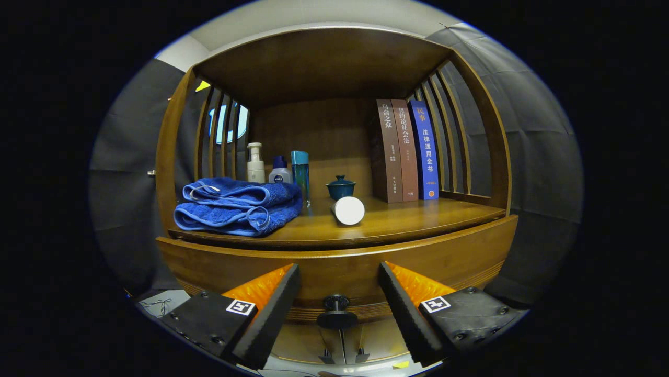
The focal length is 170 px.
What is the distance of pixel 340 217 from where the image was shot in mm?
204

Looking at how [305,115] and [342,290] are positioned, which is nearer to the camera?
[342,290]

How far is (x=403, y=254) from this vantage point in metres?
0.135

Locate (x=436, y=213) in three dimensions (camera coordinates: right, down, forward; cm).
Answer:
(14.4, 3.0, 22.1)

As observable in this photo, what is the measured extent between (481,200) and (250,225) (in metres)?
0.364

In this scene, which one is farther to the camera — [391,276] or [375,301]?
[375,301]

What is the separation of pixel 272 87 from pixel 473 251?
1.891 ft

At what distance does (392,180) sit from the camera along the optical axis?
345 mm

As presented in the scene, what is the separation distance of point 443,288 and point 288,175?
392 millimetres

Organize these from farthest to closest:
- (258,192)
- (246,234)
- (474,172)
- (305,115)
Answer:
(474,172) > (305,115) > (258,192) > (246,234)

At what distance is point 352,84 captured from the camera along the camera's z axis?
386 millimetres

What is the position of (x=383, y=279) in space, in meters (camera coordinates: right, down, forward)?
(0.037, 0.078, 0.120)

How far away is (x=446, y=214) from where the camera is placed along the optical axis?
205mm

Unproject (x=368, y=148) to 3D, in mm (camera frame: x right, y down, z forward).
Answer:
(93, -167, 507)

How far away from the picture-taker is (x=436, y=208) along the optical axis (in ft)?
0.827

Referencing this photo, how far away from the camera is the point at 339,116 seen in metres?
0.493

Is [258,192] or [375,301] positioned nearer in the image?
[375,301]

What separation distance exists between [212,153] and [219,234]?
245mm

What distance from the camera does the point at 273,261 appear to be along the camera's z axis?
0.432 ft

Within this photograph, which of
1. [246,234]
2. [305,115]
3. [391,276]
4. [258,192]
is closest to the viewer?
[391,276]

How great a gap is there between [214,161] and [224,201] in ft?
0.667

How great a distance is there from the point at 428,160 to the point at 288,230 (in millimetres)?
323

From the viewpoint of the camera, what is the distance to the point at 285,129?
0.496 meters
